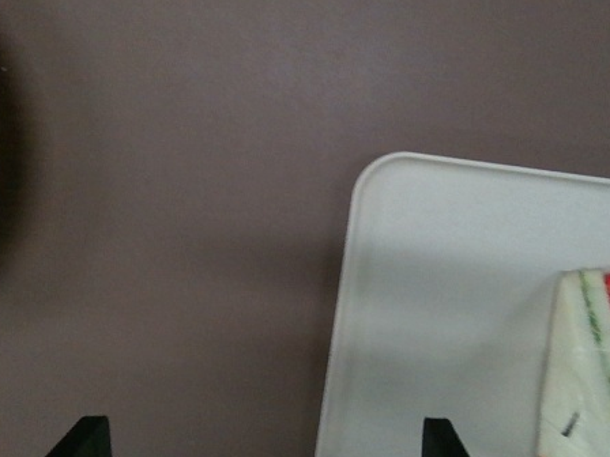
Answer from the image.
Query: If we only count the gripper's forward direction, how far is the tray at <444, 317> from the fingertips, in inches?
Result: 8.1 in
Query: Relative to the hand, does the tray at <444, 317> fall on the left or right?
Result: right
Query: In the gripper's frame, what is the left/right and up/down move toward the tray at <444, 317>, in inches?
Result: 4.2 in to the right / 1.0 in down
